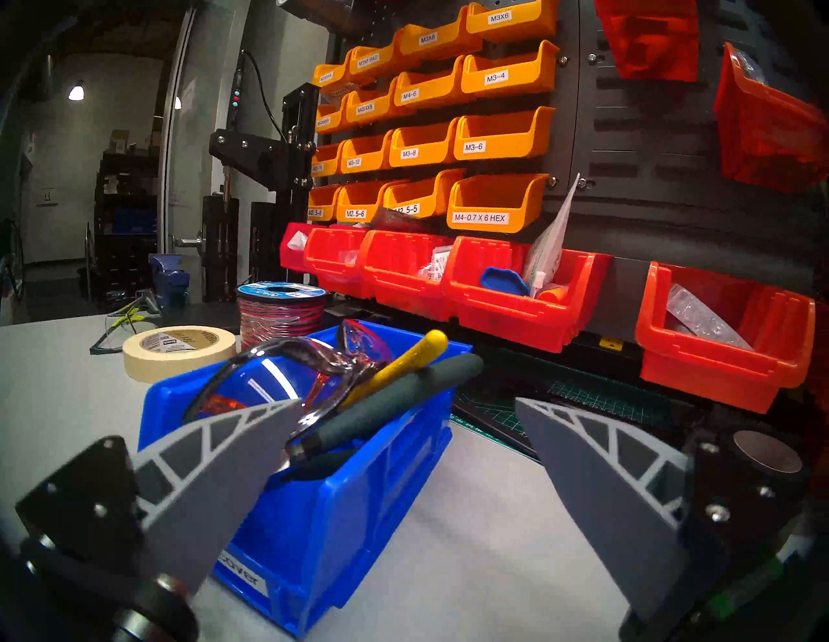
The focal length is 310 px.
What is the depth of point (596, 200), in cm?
33.0
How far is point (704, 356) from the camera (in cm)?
14.6
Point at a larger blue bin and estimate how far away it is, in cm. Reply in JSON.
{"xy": [361, 509], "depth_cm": 11.3}
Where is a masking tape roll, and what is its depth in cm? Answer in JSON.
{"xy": [148, 355], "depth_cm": 26.4}
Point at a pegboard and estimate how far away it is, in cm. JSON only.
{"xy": [654, 199], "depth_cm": 29.0}
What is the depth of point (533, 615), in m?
0.11
